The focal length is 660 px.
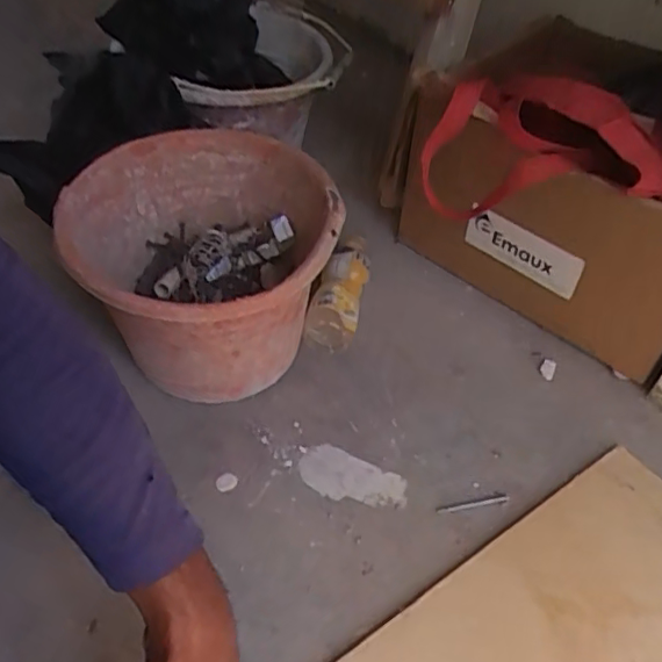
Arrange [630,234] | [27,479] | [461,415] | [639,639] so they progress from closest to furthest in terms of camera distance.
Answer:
[27,479] < [639,639] < [630,234] < [461,415]

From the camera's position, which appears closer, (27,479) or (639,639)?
(27,479)

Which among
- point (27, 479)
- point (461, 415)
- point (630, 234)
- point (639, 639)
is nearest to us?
point (27, 479)

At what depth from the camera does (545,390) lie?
757 millimetres

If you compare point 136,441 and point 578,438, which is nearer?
point 136,441

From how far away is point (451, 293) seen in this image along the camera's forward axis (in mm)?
855

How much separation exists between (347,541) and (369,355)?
0.771 ft

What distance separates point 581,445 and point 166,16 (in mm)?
679

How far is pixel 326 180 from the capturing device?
25.43 inches

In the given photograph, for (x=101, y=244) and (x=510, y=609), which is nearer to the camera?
(x=510, y=609)

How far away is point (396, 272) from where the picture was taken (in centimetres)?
88.5

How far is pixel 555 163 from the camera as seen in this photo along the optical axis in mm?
669

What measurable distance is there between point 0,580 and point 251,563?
21.7 centimetres

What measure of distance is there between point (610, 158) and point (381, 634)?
48.5cm

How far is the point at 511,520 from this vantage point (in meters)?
0.641

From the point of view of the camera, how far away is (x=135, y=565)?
36.1 cm

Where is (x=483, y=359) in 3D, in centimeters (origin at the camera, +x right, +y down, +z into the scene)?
(18.0, 3.4, 78.1)

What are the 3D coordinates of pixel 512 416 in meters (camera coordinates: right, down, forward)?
(0.200, 0.094, 0.727)

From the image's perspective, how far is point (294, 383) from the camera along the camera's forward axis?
0.737m

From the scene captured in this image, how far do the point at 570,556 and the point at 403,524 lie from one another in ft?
0.510

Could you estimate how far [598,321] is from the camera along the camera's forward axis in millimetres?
753

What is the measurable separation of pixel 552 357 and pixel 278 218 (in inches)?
14.25

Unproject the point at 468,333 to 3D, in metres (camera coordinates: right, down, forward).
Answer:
(0.168, 0.004, 0.807)
